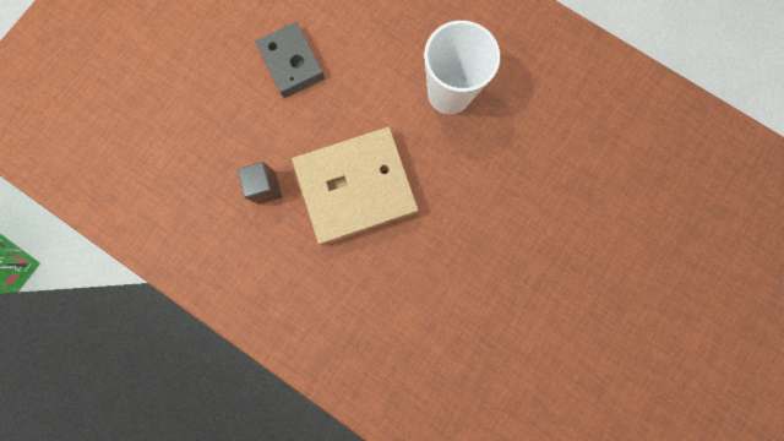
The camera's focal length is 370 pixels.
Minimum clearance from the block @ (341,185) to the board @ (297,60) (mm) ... 86
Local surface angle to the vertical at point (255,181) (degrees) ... 90
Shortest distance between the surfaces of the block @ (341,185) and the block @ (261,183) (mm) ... 27
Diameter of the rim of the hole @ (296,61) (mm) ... 18
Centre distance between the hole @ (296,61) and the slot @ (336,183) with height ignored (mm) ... 161
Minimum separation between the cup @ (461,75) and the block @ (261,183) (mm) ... 200
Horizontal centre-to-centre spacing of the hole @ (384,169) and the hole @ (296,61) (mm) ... 173
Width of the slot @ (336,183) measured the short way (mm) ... 13
